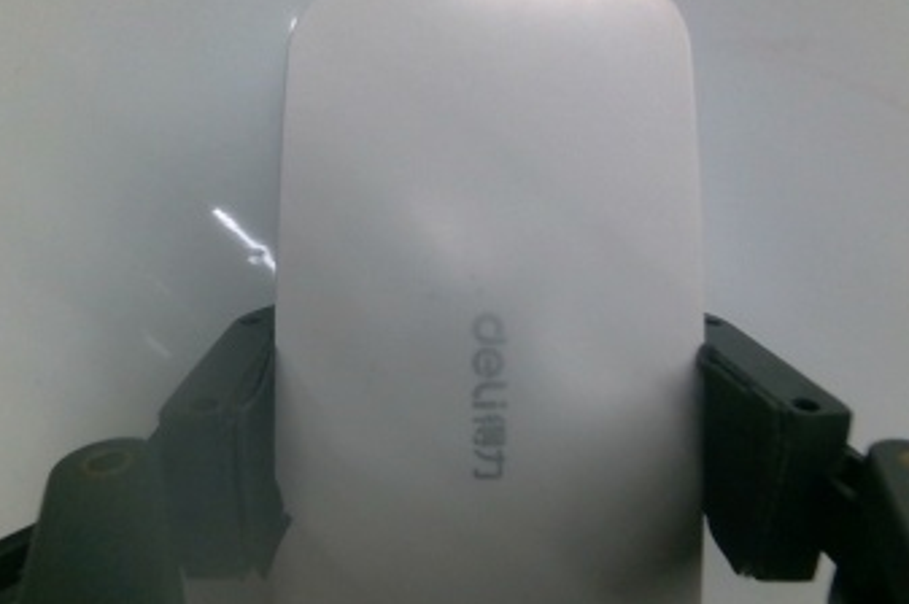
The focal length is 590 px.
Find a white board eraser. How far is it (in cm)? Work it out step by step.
Position in the image: (489, 260)
Edge pixels: (279, 305), (702, 309)
Apparent size = √((702 − 279)² + (309 − 305)²) = 423 px
Actual size ≈ 6.0 cm
Depth = focal length × actual size ÷ apparent size = 590 × 6.0 ÷ 423 = 8.4 cm
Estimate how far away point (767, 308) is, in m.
0.144
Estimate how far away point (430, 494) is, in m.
0.083
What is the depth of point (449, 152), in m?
0.084
